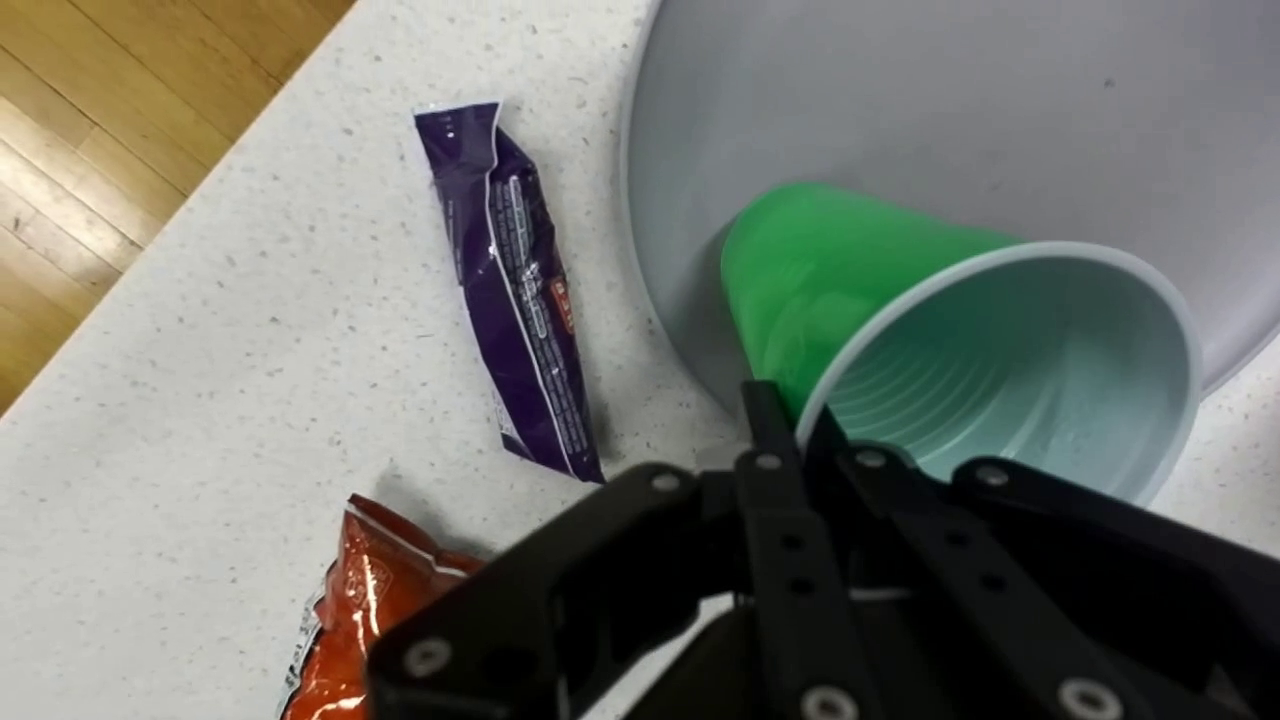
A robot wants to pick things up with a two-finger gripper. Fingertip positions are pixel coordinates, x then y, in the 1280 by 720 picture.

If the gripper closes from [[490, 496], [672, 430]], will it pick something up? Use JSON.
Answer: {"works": false, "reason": "slips"}

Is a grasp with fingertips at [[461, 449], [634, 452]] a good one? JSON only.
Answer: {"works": false, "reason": "off_balance"}

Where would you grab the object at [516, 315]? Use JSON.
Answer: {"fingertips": [[455, 315], [601, 290]]}

